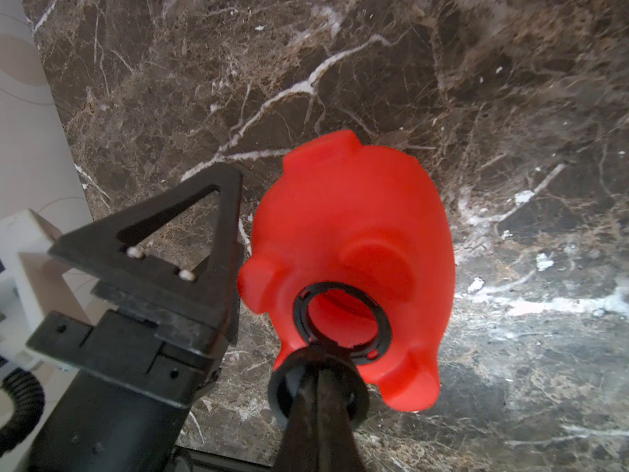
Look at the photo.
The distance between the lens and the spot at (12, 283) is 13.2 centimetres.
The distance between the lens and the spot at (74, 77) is 29.4 centimetres.
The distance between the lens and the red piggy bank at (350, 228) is 10.0 centimetres.
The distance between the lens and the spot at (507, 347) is 17.7 centimetres.
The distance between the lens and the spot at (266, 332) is 25.8 centimetres.
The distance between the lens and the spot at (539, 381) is 17.3 centimetres.
